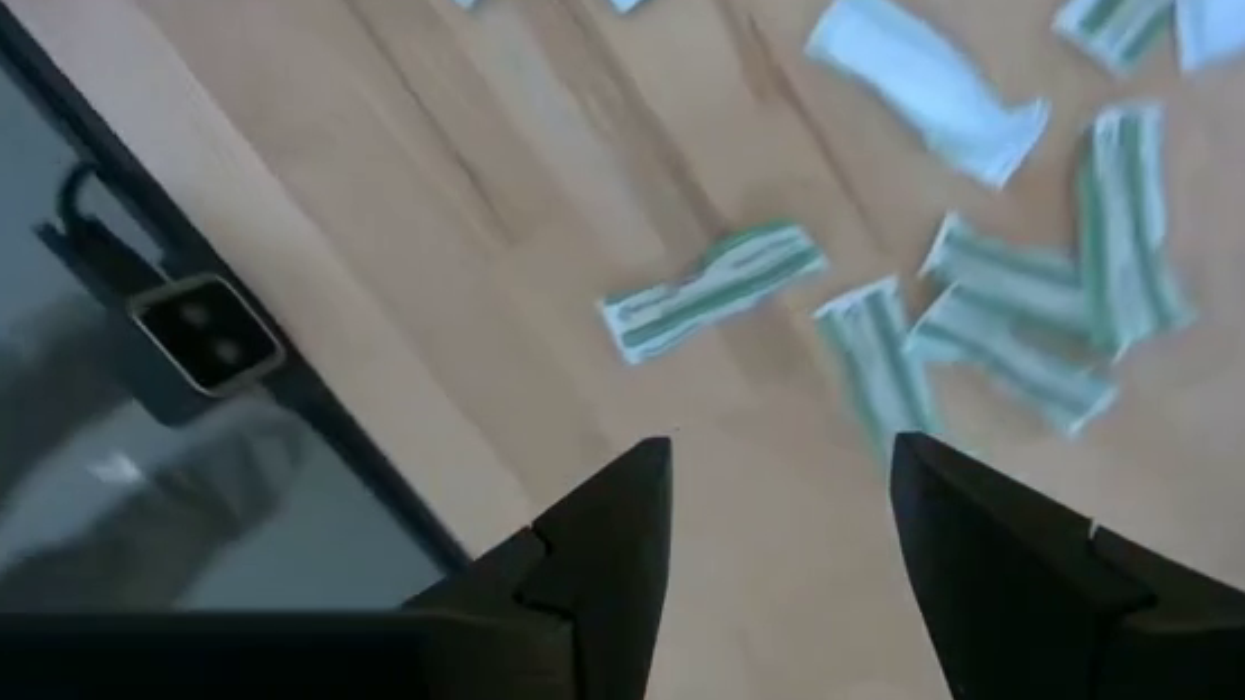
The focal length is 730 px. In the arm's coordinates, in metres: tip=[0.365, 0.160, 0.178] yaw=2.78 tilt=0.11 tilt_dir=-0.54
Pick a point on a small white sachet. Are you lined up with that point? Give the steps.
Small white sachet: at (873, 41)
Spot straight below the gripper: (786, 235)
Error right in the image ~ 0.027 m
Error up in the image ~ 0.067 m
Image right, in the arm's axes = (cos(yaw), sin(yaw)) = (cos(2.78), sin(2.78)) = (-0.935, 0.354)
Image up, in the arm's axes = (-sin(yaw), cos(yaw)) = (-0.354, -0.935)
Move = error right * image right + error up * image up = 0.027 * (-0.935, 0.354) + 0.067 * (-0.354, -0.935) = (-0.049, -0.053) m
Target = tip + move = (0.365, 0.160) + (-0.049, -0.053) = (0.316, 0.107) m
Distance to move = sqrt((-0.049)**2 + (-0.053)**2) = 0.072 m
Lined up (within 0.02 m)? 0.072 >= 0.02, so no
